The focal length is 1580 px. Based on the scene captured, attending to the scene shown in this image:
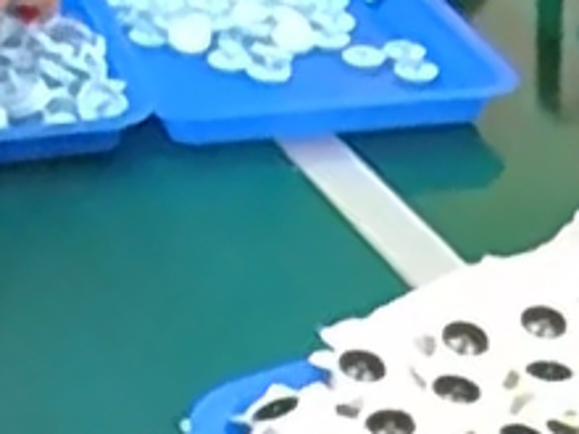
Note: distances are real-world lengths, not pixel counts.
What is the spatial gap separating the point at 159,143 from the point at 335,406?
0.381m

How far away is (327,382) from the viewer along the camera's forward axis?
67.8 centimetres

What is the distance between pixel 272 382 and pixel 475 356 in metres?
0.094

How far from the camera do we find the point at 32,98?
992 millimetres

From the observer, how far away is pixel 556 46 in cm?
156.2

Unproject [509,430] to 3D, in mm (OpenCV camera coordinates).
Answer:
(90, 87, 645)

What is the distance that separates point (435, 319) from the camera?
721mm

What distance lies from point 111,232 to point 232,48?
8.75 inches

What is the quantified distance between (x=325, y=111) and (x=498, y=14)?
60.21 inches

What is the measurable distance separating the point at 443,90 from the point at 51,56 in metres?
0.269

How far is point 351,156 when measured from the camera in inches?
40.68

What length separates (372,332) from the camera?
0.713 metres

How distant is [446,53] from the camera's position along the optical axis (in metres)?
1.161

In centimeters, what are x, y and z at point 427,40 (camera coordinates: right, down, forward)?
(10.5, -13.4, 119.8)

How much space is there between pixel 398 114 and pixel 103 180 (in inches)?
8.69

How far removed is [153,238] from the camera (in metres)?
1.001

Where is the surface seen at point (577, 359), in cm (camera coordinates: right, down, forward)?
(12.8, 6.3, 70.0)

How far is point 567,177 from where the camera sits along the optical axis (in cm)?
159.6
